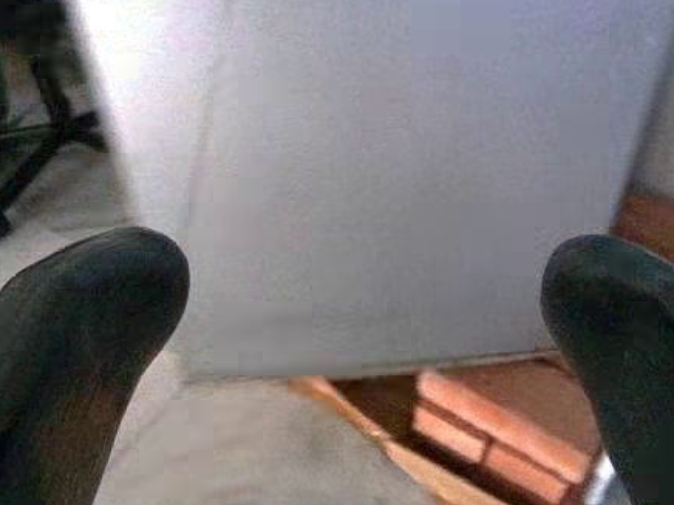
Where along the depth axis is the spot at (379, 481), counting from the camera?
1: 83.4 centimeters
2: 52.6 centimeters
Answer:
1: 83.4 centimeters
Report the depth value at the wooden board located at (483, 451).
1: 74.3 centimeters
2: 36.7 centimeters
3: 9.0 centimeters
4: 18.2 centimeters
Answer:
1: 74.3 centimeters
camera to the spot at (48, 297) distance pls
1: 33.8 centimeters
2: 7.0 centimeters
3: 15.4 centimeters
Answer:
2: 7.0 centimeters
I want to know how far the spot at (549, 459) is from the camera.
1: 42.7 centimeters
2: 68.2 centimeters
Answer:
2: 68.2 centimeters
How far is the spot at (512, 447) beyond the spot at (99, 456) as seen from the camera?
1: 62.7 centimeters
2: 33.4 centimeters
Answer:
1: 62.7 centimeters
